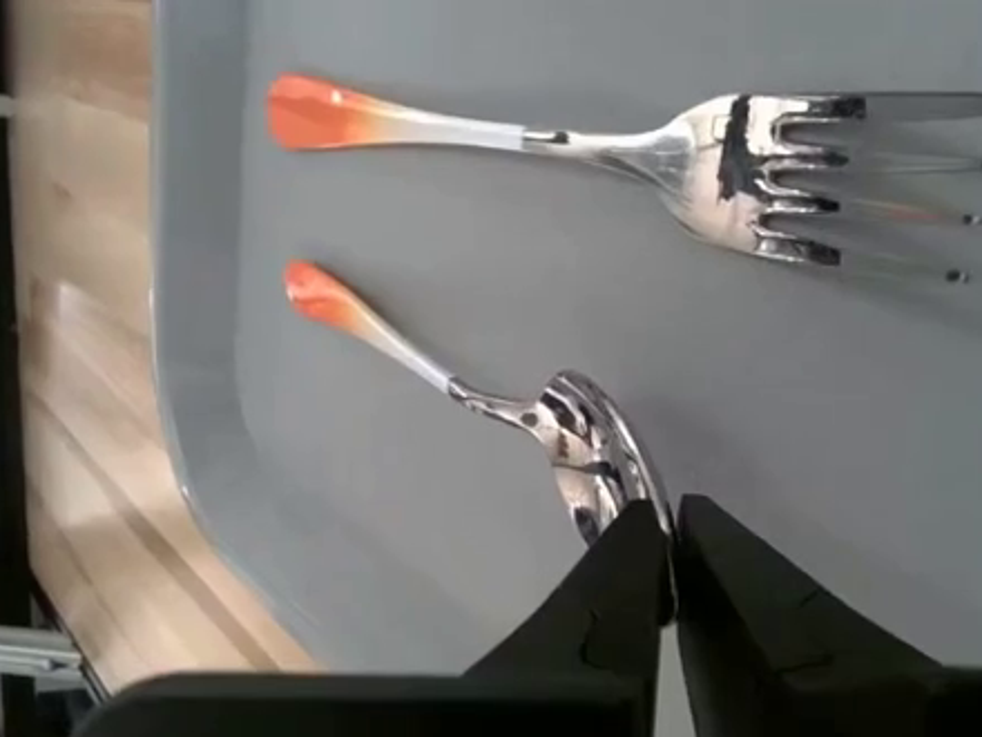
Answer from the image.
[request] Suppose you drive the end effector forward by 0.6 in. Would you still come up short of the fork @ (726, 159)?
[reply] Yep
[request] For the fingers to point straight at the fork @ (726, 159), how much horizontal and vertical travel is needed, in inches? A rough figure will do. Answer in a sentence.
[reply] Aligning the claw with the fork @ (726, 159) in the end effector's frame takes 0 in right and 2 in up.
